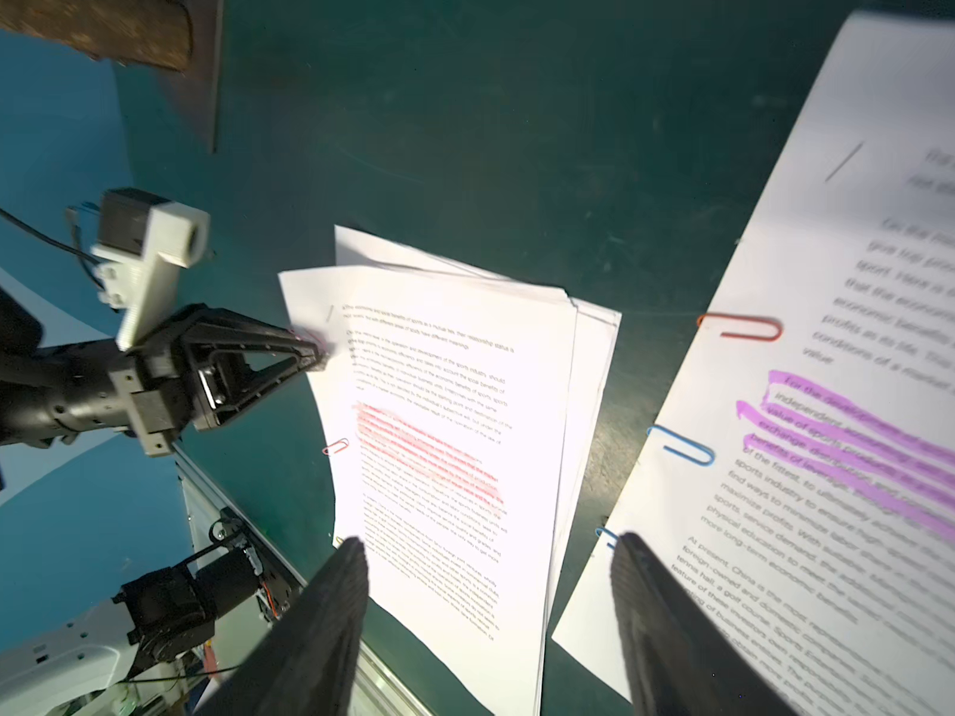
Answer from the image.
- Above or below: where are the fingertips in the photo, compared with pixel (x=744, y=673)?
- Above.
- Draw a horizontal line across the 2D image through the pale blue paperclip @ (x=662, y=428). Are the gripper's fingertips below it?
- Yes.
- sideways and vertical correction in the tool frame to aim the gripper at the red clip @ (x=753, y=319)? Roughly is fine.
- 103 millimetres right / 24 millimetres up.
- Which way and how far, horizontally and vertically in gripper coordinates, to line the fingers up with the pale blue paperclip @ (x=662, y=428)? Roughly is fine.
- 80 millimetres right / 29 millimetres down.
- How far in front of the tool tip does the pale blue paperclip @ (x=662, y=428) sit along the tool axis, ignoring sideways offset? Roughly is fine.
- 83 millimetres.
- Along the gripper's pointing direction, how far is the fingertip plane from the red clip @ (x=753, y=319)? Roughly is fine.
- 79 millimetres.
